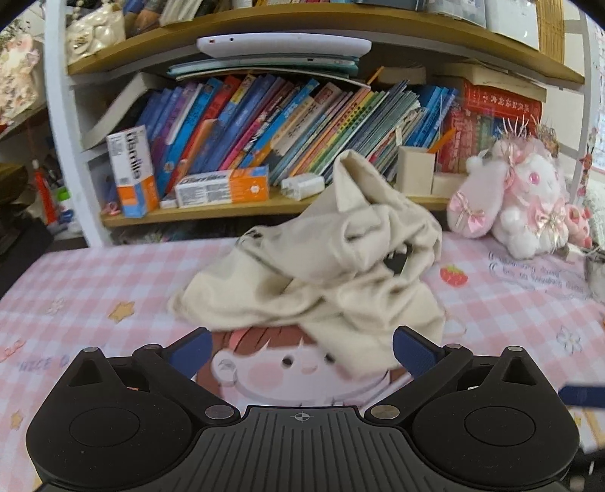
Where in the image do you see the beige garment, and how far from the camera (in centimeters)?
(325, 280), 21.5 centimeters

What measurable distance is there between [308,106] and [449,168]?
0.834ft

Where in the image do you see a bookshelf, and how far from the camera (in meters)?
(242,206), 0.406 meters

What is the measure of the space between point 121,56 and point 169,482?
51.0 cm

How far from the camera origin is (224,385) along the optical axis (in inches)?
8.19

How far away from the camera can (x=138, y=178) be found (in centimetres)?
37.5

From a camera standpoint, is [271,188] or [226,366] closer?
[226,366]

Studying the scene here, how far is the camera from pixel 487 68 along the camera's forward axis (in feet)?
1.051

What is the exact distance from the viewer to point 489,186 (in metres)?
0.333

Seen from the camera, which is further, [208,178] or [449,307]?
[208,178]

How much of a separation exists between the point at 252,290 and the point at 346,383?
0.356 ft

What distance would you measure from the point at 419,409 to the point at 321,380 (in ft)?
0.532

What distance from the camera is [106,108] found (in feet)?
1.333

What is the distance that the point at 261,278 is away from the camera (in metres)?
0.237

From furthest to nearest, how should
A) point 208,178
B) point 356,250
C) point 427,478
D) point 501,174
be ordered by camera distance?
1. point 208,178
2. point 501,174
3. point 356,250
4. point 427,478

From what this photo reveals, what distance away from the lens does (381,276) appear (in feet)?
0.783

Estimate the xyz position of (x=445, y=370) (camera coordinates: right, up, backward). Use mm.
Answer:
(45, -35, -75)

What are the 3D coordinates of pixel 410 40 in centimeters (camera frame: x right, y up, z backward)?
(17.8, 36.5, -34.0)

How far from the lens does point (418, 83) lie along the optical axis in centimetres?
40.9
